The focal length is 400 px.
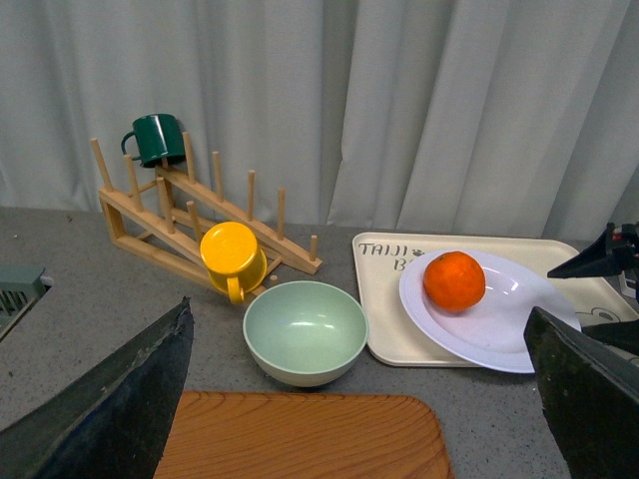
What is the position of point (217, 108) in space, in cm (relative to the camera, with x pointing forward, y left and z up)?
(63.1, 16.2, 21.8)

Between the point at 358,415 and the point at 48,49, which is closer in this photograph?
the point at 358,415

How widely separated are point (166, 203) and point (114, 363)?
1.704 ft

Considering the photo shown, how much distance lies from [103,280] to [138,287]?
5.6 cm

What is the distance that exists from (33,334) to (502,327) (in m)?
0.59

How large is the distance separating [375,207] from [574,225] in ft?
1.22

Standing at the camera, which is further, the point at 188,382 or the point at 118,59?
the point at 118,59

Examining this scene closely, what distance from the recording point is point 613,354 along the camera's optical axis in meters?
0.08

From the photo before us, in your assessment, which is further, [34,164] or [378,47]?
[34,164]

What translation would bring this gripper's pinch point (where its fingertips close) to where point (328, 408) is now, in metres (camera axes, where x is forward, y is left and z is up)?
(0.301, 0.000, -0.147)

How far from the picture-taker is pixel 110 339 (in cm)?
47.5

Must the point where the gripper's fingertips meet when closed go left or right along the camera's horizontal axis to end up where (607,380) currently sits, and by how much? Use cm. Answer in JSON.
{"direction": "right", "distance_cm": 4.3}

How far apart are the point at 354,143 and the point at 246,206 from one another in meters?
0.22

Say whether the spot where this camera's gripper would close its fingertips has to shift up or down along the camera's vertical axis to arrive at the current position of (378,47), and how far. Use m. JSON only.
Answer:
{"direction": "up", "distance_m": 0.295}

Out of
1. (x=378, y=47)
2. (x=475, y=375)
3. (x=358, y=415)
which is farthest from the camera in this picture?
(x=378, y=47)

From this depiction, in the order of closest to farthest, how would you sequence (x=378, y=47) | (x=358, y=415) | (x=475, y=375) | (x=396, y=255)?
1. (x=358, y=415)
2. (x=475, y=375)
3. (x=378, y=47)
4. (x=396, y=255)

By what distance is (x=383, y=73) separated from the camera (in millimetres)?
577

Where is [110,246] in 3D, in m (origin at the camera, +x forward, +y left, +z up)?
(0.638, 0.336, -0.003)

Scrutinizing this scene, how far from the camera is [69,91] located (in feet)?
2.06

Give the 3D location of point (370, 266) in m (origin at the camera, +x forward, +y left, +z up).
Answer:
(0.631, -0.082, -0.034)

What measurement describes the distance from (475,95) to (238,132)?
36.7 centimetres

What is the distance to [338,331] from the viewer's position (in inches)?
18.94

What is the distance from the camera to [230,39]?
0.57 meters

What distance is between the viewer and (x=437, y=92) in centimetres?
57.7

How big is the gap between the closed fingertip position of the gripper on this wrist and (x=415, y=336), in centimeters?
43.1

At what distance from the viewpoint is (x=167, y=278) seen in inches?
22.74

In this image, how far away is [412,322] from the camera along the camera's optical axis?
52.6 cm
